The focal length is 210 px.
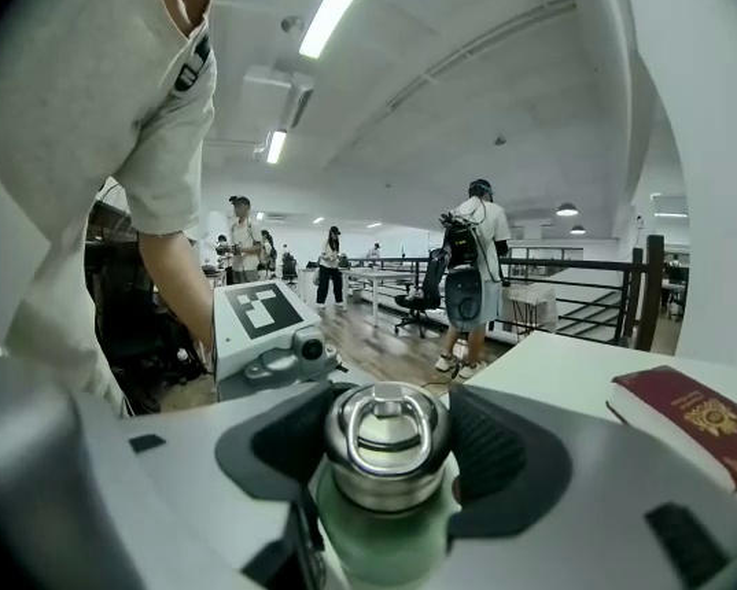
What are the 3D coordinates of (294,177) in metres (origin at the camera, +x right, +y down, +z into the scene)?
(-1.736, -2.634, 4.220)

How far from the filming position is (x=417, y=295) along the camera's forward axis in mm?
2784

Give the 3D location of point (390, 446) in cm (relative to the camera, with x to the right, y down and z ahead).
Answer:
(0.7, 5.4, 6.5)

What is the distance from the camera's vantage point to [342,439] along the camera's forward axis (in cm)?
7.0

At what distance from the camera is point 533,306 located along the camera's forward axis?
143.9 cm

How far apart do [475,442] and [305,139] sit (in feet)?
15.209

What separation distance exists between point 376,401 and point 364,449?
0.019 m

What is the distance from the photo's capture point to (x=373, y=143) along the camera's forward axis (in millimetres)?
3552

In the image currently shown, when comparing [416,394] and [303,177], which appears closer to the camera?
[416,394]

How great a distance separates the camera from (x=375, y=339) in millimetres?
2693

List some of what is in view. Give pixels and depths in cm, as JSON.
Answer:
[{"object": "steel lid", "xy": [386, 432], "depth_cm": 6.9}]

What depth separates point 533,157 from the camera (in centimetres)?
285.6

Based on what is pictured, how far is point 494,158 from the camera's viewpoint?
330.5 centimetres

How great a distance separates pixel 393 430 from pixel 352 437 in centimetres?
1.5

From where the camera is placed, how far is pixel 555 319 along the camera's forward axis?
1.462 meters

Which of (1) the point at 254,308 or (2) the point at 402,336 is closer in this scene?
(1) the point at 254,308

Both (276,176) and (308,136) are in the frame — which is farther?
(276,176)

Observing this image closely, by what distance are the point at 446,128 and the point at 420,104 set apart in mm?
735
